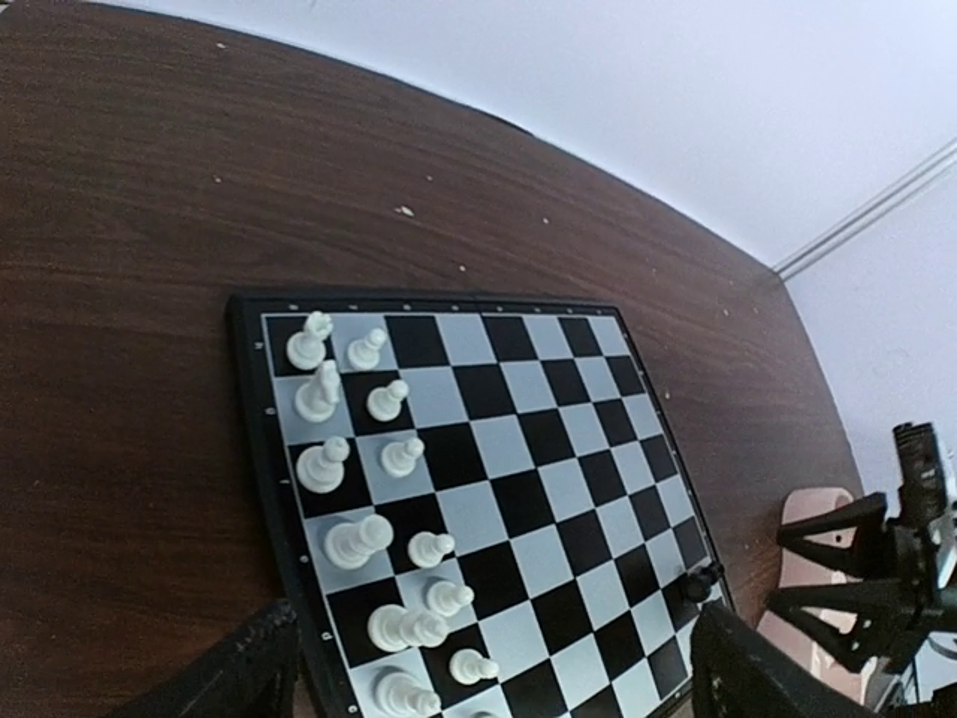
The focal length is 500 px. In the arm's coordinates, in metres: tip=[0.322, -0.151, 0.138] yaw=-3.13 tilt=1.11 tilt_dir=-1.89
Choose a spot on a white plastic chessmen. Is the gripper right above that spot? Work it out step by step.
White plastic chessmen: at (350, 546)
Where the gripper would land: (341, 642)
Error right in the image ≈ -0.004 m
Error up in the image ≈ 0.037 m
Image right, in the arm's axes = (cos(yaw), sin(yaw)) = (cos(-3.13), sin(-3.13)) = (-1.000, -0.012)
Image up, in the arm's axes = (-sin(yaw), cos(yaw)) = (0.012, -1.000)
Move = error right · image right + error up · image up = -0.004 · (-1.000, -0.012) + 0.037 · (0.012, -1.000) = (0.004, -0.037) m
Target = tip + move = (0.322, -0.151) + (0.004, -0.037) = (0.326, -0.188) m
Distance to move = √(0.004² + (-0.037)²) = 0.037 m
Lined up (within 0.02 m)? 0.037 ≥ 0.02, so no
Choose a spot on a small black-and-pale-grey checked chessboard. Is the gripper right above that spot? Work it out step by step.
Small black-and-pale-grey checked chessboard: at (549, 471)
Where the gripper would land: (341, 642)
Error right in the image ≈ 0.104 m
Error up in the image ≈ 0.099 m
Image right, in the arm's axes = (cos(yaw), sin(yaw)) = (cos(-3.13), sin(-3.13)) = (-1.000, -0.012)
Image up, in the arm's axes = (-sin(yaw), cos(yaw)) = (0.012, -1.000)
Move = error right · image right + error up · image up = 0.104 · (-1.000, -0.012) + 0.099 · (0.012, -1.000) = (-0.103, -0.100) m
Target = tip + move = (0.322, -0.151) + (-0.103, -0.100) = (0.219, -0.251) m
Distance to move = √((-0.103)² + (-0.100)²) = 0.144 m
Lined up (within 0.02 m)? 0.144 ≥ 0.02, so no
